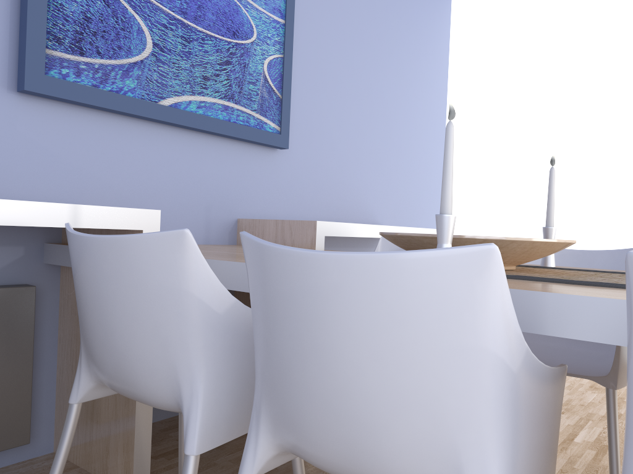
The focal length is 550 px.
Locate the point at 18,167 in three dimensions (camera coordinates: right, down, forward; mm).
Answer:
(-952, -222, 1749)

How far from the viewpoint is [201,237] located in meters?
2.36

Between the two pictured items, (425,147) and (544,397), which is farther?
(425,147)

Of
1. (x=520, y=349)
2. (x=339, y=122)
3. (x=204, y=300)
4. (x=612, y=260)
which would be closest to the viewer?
(x=520, y=349)

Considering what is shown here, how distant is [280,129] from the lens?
263 cm

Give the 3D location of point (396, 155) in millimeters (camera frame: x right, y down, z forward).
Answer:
(534, -542, 3658)

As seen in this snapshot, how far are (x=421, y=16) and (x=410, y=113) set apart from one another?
71cm

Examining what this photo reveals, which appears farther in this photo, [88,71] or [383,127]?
[383,127]

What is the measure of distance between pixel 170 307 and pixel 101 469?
0.97m

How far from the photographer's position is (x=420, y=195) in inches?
156

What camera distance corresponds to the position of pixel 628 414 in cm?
61

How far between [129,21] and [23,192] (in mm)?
714

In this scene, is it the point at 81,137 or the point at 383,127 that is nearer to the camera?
the point at 81,137

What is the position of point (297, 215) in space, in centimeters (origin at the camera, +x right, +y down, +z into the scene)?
(-10, -11, 287)

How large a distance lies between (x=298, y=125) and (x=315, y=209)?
46cm

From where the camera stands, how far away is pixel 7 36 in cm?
171

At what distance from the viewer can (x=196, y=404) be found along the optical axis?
1047mm

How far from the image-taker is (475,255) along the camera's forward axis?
0.66m

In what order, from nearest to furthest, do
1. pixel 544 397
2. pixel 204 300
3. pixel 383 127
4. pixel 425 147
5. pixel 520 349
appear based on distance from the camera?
1. pixel 520 349
2. pixel 544 397
3. pixel 204 300
4. pixel 383 127
5. pixel 425 147

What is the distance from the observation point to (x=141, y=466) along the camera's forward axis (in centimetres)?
162

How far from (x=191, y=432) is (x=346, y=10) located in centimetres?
271

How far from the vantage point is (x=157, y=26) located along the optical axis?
81.1 inches

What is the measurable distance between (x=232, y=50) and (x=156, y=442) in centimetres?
162
